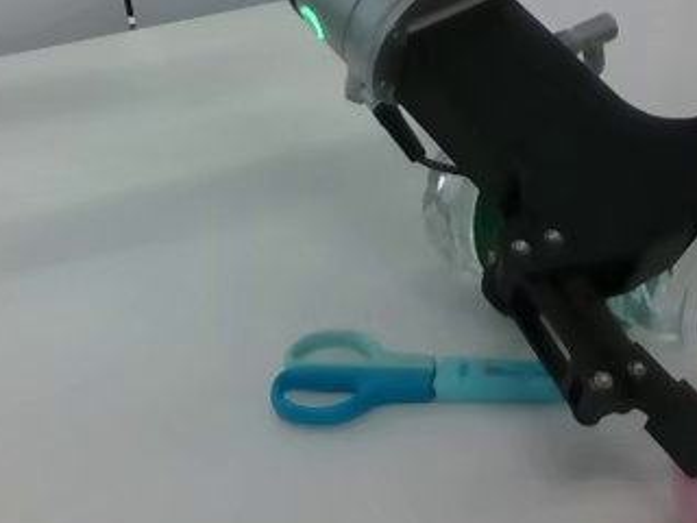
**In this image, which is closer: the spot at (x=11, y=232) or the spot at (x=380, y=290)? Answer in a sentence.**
The nearer to the camera, of the spot at (x=11, y=232) and the spot at (x=380, y=290), is the spot at (x=380, y=290).

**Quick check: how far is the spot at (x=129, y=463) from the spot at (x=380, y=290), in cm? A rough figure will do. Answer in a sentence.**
Measured in 3D, the distance from the spot at (x=129, y=463) to the spot at (x=380, y=290) is 13cm.

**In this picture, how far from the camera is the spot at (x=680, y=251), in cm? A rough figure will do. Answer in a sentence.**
From where the picture was taken, the spot at (x=680, y=251) is about 37cm away.

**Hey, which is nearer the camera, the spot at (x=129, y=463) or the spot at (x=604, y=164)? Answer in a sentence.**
In this photo, of the spot at (x=129, y=463) and the spot at (x=604, y=164), the one closer to the camera is the spot at (x=604, y=164).

